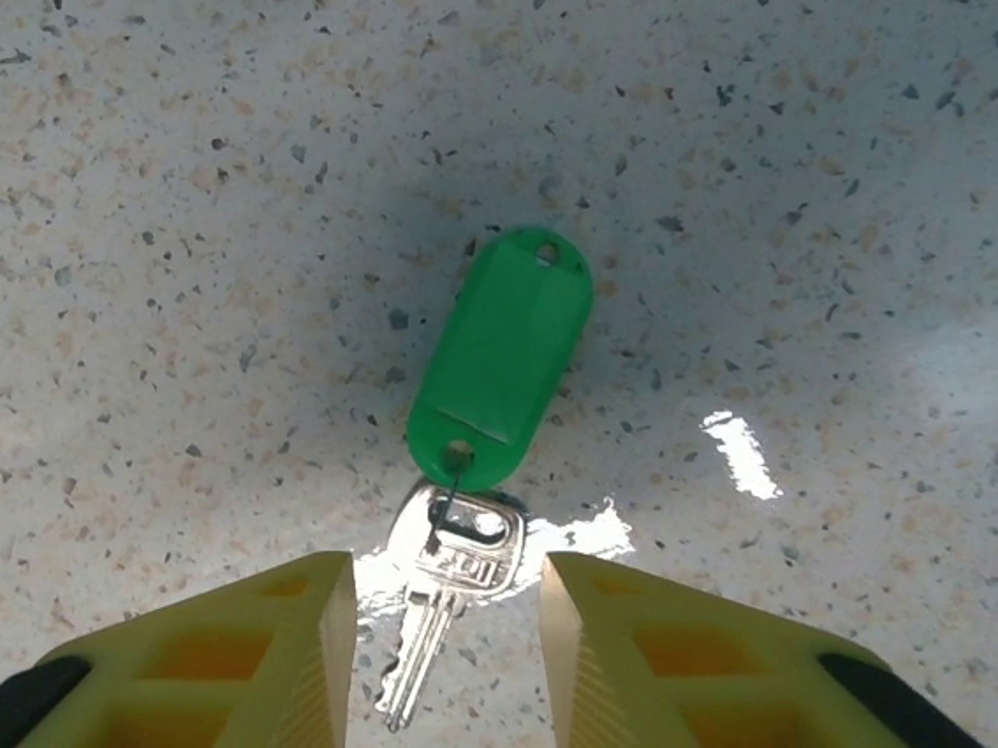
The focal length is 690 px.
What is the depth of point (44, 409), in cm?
12.7
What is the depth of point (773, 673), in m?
0.061
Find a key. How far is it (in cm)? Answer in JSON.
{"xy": [472, 564], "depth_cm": 12.7}
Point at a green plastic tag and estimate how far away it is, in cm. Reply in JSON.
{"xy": [511, 335], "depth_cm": 11.8}
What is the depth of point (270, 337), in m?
0.123
